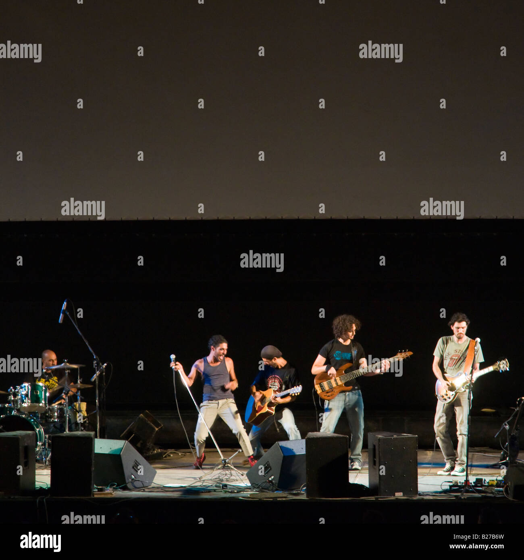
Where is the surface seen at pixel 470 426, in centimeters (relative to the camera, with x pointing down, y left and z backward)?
(236, -335, -1053)

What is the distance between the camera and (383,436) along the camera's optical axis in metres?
6.65

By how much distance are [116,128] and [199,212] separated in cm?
183

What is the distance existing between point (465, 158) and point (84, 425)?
7.01 m

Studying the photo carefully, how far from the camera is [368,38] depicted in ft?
32.9

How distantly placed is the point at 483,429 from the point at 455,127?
4.77 meters

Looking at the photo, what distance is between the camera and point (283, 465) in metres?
6.86

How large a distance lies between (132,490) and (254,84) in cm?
636

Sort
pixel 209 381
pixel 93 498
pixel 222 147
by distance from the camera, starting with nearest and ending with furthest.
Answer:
1. pixel 93 498
2. pixel 209 381
3. pixel 222 147

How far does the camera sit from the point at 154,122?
10.3 m

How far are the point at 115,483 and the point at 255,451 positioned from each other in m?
2.36

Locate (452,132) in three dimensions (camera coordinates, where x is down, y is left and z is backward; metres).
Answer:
(-2.24, -2.90, -9.97)

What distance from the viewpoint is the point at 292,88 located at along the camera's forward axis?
1020 centimetres

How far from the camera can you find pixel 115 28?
10.1 metres

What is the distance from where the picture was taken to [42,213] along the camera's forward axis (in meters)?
10.4

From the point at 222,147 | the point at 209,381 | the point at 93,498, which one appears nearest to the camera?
the point at 93,498

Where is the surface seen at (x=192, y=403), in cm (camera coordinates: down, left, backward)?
(209, 118, -1109)

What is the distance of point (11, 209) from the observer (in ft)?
34.0

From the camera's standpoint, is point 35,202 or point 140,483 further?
point 35,202

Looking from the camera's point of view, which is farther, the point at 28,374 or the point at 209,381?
the point at 28,374

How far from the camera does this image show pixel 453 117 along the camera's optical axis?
392 inches

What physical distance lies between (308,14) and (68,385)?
663cm

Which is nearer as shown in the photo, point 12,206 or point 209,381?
point 209,381
